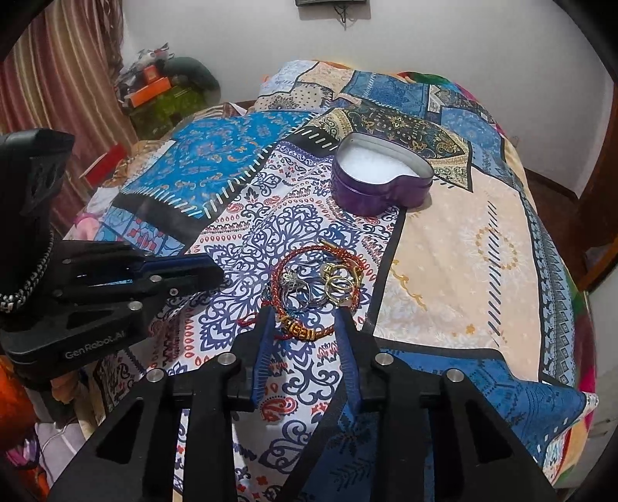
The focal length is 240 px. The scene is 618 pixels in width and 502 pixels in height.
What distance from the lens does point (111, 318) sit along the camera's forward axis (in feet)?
0.252

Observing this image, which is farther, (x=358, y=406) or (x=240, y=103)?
(x=240, y=103)

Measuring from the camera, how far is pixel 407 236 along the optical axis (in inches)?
6.97

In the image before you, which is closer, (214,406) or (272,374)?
(214,406)

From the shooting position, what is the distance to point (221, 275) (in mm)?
153

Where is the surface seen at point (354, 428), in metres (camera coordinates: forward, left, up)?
(0.084, -0.024, -0.077)

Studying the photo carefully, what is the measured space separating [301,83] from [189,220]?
1.935 feet

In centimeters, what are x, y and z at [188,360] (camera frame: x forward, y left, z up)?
(11.3, 6.2, -5.8)

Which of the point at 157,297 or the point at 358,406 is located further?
the point at 157,297

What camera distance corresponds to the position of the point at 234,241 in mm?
208

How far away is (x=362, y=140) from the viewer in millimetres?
230

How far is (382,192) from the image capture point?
0.181m

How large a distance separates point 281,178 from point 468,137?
55.1cm

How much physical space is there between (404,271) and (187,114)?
1761 mm

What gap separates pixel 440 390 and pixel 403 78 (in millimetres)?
864

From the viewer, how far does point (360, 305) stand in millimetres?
143

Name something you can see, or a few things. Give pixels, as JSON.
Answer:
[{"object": "striped curtain", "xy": [58, 77]}, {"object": "red beaded bracelet", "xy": [305, 331]}]

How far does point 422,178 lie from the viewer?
0.185 metres
